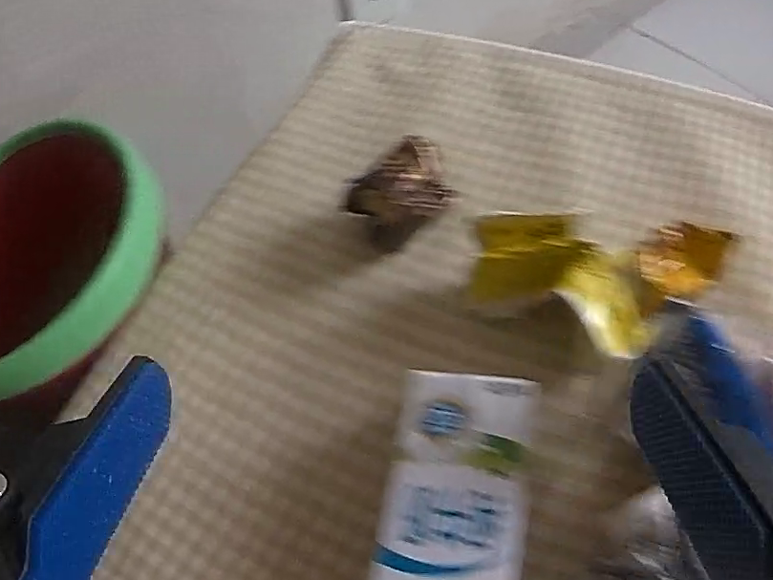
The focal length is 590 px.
Set the gripper width for the brown wrapper at 399,192: how wide is it in cm?
5.5 centimetres

Estimate the camera's range to the checked tablecloth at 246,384. Use cm.
28.9 centimetres

Report the depth value at the brown wrapper at 399,192. Use cm.
31.0 centimetres

How far does the yellow wrapper at 543,279 lie from the point of view of this shot in cm?
26.7 centimetres

